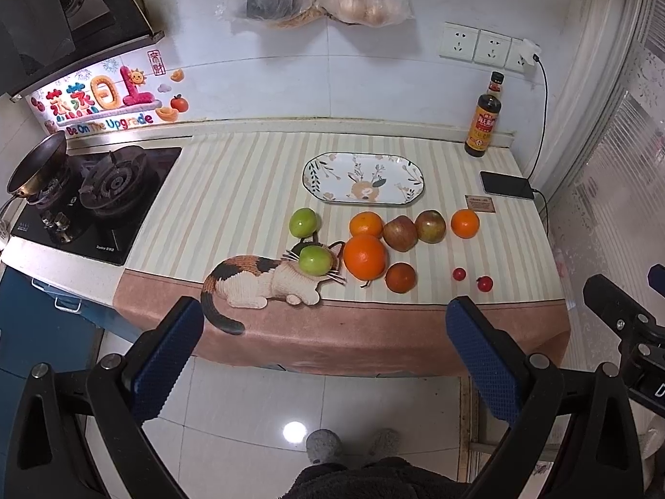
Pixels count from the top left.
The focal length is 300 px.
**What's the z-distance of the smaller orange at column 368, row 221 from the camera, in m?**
Close to 0.569 m.

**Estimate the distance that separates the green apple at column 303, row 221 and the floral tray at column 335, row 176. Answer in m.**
Around 0.169 m.

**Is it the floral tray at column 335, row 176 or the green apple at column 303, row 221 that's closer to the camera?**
The green apple is closest.

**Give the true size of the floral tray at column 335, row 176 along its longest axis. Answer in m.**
About 0.282 m, I think.

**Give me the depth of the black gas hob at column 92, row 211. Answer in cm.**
About 66.6 cm.

